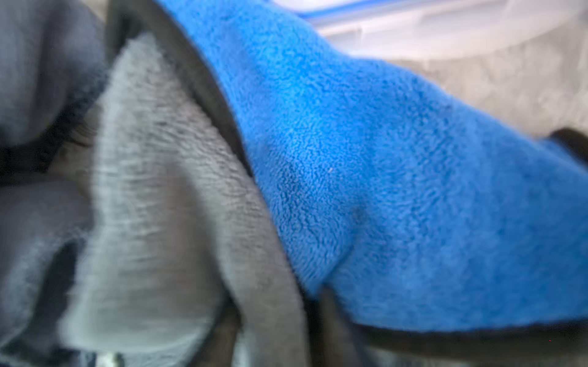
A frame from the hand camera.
The spot at pixel (240, 19) to the spot at pixel (473, 60), how far? Give it in cm. Roughly is fine. Digits only. 10
The spot at pixel (508, 72) closer than 5.6 cm to the lens? No
the depth at the spot at pixel (297, 184)? Give it in cm. Roughly is fine. Digits only. 9
Can you tell if the spot at pixel (266, 116) is more than 4 cm away from the camera? Yes
In the actual world, the spot at pixel (450, 90) is how far from the spot at pixel (266, 116)? Give it in cm. Roughly is fine. Digits only. 9
What's the spatial distance between the spot at pixel (522, 44) and the spot at pixel (508, 72)? Give it in cm. Roughly is fine. Digits only. 1
Report the depth value at the spot at pixel (450, 90). Give it in cm. Roughly is fine. Digits only. 9
Would the spot at pixel (522, 44) be more than 3.7 cm from the camera in this shot? Yes
